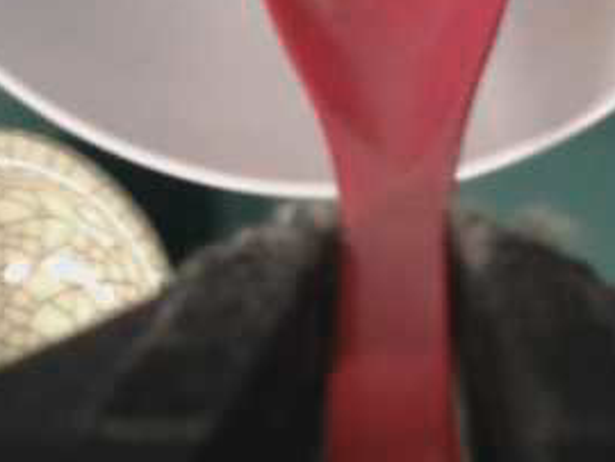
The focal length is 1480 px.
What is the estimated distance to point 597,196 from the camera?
28.4cm

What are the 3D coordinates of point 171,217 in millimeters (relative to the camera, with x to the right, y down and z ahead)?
(-27, -3, 300)

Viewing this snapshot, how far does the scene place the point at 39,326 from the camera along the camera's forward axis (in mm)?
302

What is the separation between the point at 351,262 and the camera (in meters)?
0.156

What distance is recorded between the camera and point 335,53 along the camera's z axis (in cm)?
17.0

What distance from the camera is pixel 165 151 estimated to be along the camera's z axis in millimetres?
219

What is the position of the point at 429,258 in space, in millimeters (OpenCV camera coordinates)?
(13, 3, 155)

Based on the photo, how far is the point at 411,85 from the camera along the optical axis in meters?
0.166

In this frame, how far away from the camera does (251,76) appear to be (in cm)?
23.1

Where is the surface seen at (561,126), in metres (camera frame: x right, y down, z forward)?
(0.035, -0.014, 0.200)

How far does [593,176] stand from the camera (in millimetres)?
283

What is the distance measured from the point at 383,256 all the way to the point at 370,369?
1.4cm

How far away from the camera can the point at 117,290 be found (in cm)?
29.3

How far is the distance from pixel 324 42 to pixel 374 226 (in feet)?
0.083
